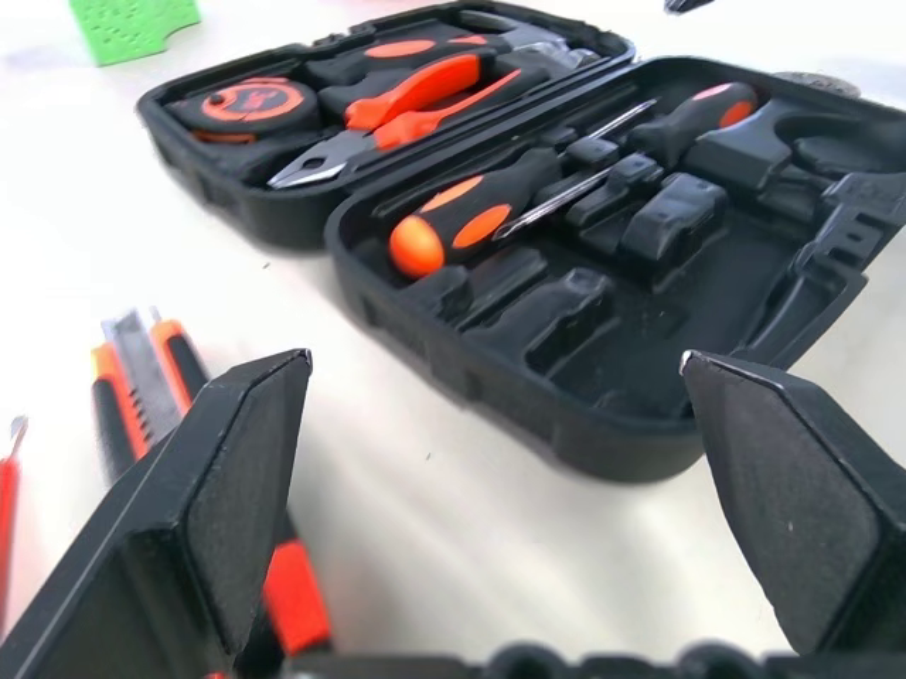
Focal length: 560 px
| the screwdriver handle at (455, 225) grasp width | 22 millimetres. |
